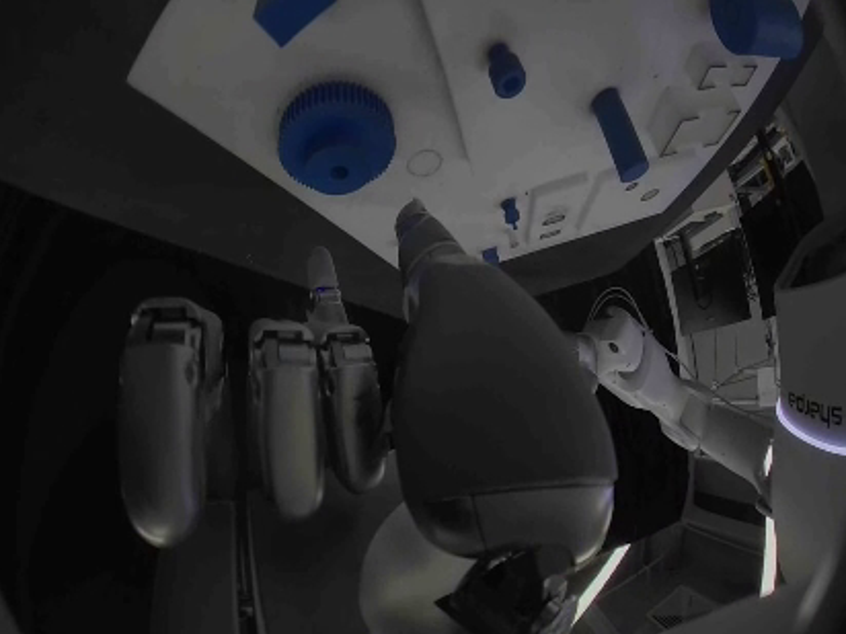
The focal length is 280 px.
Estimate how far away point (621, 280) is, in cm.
104.5
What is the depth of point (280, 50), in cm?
9.1
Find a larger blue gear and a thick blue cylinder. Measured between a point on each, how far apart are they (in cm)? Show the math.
Larger blue gear: at (333, 140), depth ~ 11.5 cm
Thick blue cylinder: at (625, 146), depth ~ 9.6 cm
Gap across the image ~ 13.7 cm
Depth gap = 11.5 - 9.6 = 1.9 cm
Distance = sqrt(gap across the image**2 + depth gap**2) = sqrt(13.7**2 + 1.9**2) = 13.8 cm
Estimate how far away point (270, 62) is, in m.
0.095
